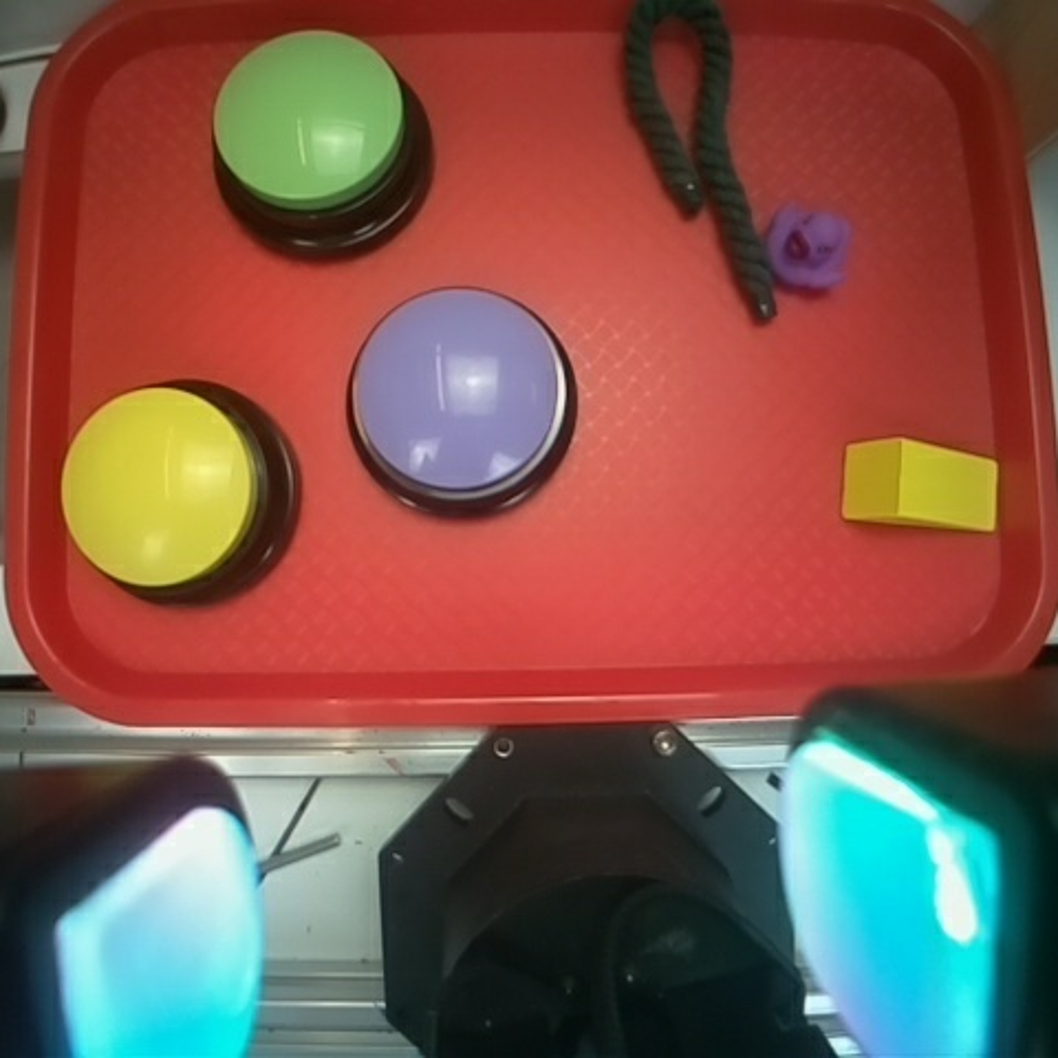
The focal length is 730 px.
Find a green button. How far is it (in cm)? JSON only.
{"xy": [311, 124], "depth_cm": 25.9}
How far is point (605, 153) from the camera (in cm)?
29.9
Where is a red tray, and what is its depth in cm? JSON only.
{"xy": [631, 596], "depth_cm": 29.0}
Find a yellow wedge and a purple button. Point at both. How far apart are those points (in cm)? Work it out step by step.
Yellow wedge: pixel (920, 483), depth ≈ 27.2 cm
Purple button: pixel (459, 393), depth ≈ 25.8 cm
Offset in the image plane ≈ 17.6 cm
Depth offset = 27.2 − 25.8 = 1.4 cm
Distance = √(offset in the image plane² + depth offset²) = √(17.6² + 1.4²) = 17.7 cm
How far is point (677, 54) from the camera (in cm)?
30.2
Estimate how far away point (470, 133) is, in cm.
29.8
